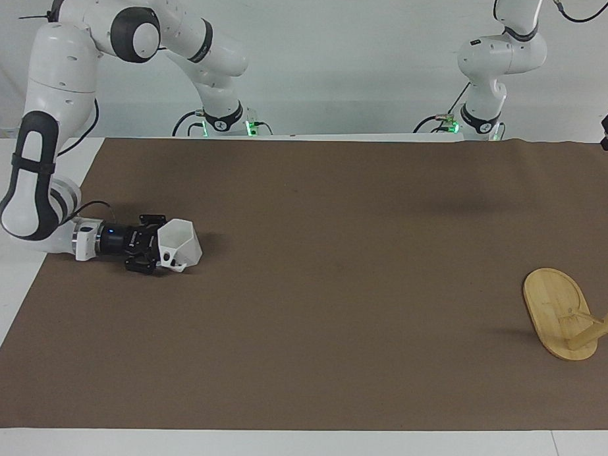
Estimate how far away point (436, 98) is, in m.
1.887
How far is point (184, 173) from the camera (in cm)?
116.1
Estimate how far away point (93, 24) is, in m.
0.767
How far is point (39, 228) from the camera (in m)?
0.785
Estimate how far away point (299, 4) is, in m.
1.510
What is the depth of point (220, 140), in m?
1.248
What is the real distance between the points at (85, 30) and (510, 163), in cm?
108.3
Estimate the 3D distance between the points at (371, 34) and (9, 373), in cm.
153.8
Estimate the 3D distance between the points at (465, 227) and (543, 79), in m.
1.153
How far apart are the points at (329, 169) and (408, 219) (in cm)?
27.8
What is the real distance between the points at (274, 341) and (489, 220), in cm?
62.9
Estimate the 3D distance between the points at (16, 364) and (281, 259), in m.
0.583
